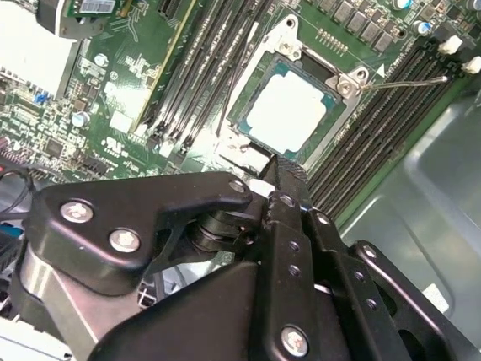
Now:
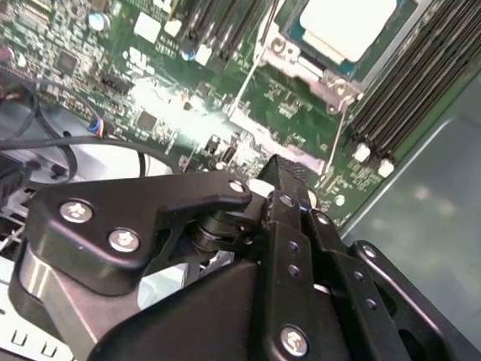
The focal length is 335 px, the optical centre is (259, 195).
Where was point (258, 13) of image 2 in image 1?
[211, 114]
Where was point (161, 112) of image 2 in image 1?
hidden
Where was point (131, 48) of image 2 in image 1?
[108, 137]
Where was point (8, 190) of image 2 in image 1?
[6, 263]
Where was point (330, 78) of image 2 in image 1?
hidden
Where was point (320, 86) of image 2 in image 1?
hidden
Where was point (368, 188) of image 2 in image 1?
hidden
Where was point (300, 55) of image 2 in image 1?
[249, 145]
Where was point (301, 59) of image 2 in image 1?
[250, 149]
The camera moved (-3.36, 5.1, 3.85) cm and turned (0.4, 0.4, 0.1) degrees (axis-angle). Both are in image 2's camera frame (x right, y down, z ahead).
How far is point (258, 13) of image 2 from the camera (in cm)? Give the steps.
Match in image 1: (211, 114)
Lens distortion: small
With the camera's turn undone = (211, 114) rotated by (-0.4, -0.4, -0.1) degrees = (209, 116)
Parallax in y = 116 - 13 = 103 px
Pixels from centre = 116 - 195 = -79 px
Depth = (focal length * move down - pixels from centre * move ahead) / parallax = (335 * 5.1 - (-79) * 3.85) / 103 = (1708.5 - (-304.15)) / 103 = 2012.65 / 103 = 19.5 cm
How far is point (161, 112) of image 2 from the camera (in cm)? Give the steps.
Match in image 1: hidden, so can't triangulate
Depth by eye: about 22.5 cm
